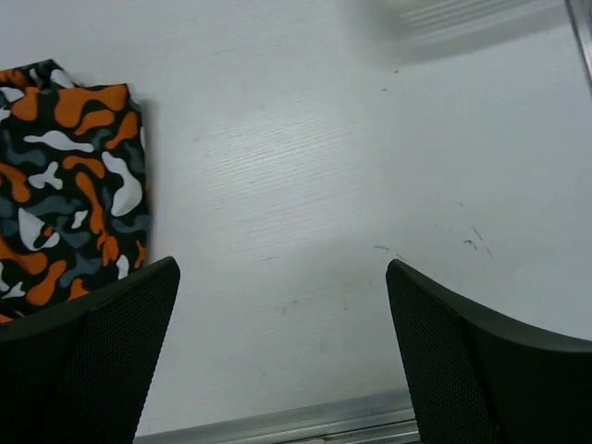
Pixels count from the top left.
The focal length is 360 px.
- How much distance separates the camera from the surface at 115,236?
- 363 mm
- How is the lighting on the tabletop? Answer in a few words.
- Dim, with a soft sheen
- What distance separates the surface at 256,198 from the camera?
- 378 mm
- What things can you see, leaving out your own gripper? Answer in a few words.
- Patterned cloth, scuffed white table, pale object at top
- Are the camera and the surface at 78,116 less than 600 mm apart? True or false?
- true
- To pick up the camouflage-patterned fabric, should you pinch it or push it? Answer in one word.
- Pinch
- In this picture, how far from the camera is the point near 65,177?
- 360 mm
